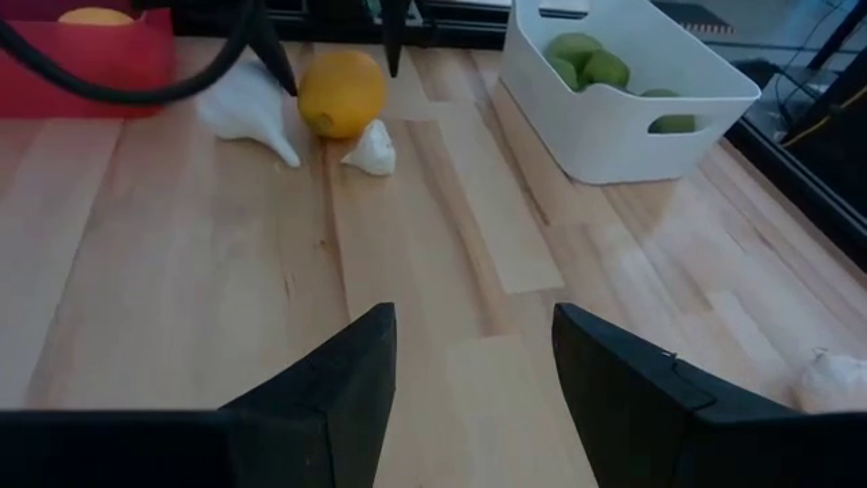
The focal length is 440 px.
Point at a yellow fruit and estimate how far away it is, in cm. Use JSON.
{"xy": [342, 88], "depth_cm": 30.0}
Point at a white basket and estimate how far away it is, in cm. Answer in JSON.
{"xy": [591, 124], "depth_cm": 31.2}
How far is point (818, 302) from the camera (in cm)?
30.5
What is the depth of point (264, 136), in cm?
29.6
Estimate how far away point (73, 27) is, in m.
0.26
